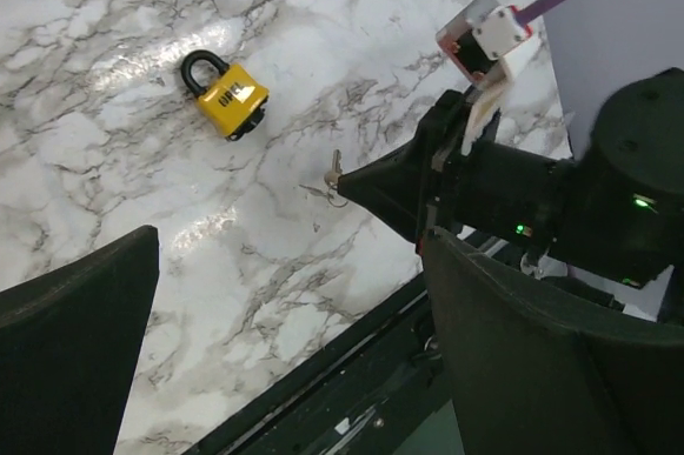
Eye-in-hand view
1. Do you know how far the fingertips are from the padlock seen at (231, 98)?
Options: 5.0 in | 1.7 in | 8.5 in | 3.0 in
8.5 in
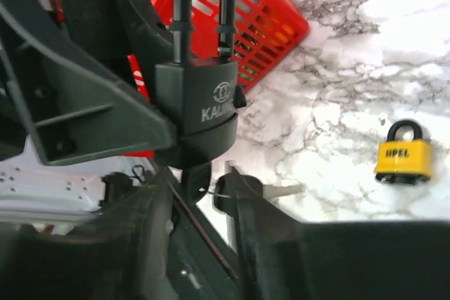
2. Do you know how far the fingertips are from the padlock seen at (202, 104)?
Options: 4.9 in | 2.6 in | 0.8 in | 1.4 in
1.4 in
